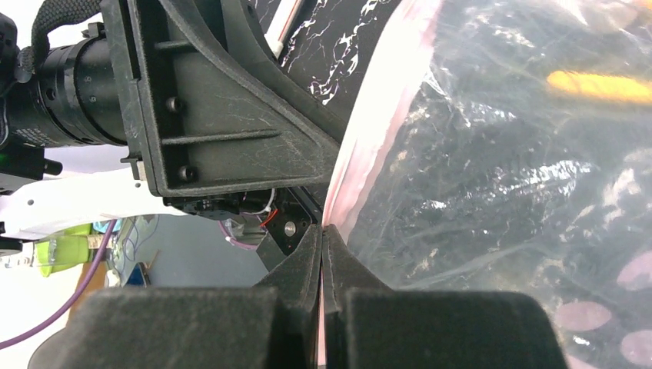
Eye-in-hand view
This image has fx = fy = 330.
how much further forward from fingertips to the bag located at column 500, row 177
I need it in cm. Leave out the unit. 11.8
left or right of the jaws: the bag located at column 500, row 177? right
